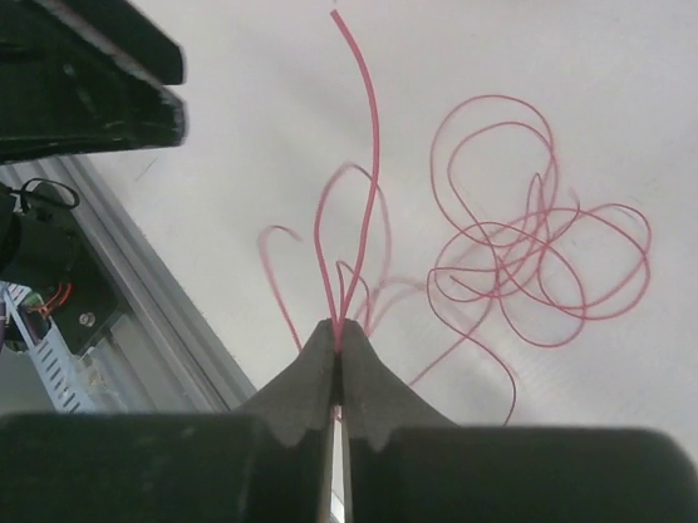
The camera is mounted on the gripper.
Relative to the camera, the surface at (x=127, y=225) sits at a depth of 46.0 centimetres.
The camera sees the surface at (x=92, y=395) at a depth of 42.2 centimetres.
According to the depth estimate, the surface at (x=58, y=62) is 11.1 centimetres from the camera.
